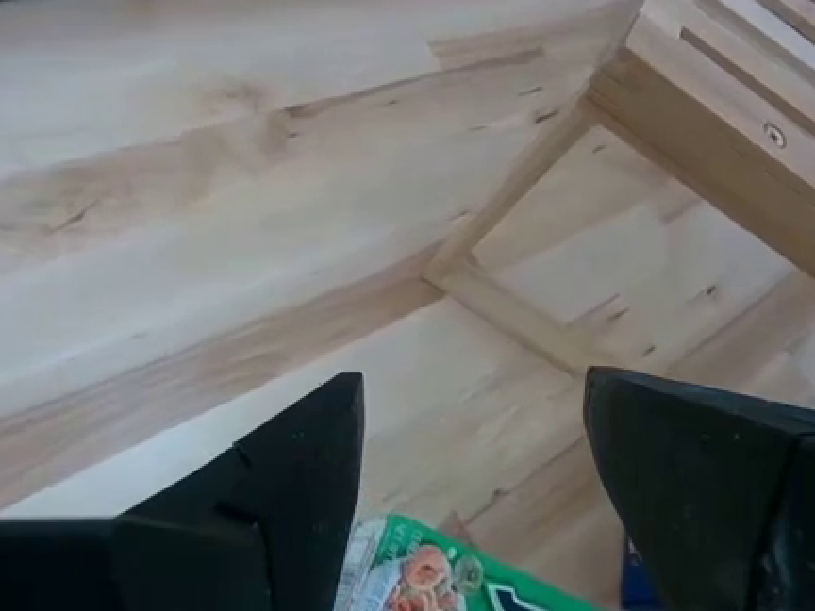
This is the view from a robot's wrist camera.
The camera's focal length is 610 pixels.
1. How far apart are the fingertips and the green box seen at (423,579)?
It's 0.147m.
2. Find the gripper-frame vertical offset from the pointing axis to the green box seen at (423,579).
Shift 0.123m down.
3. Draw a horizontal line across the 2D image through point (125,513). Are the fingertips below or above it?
The fingertips appear above point (125,513) in the 2D image.
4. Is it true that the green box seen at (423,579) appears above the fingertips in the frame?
No.
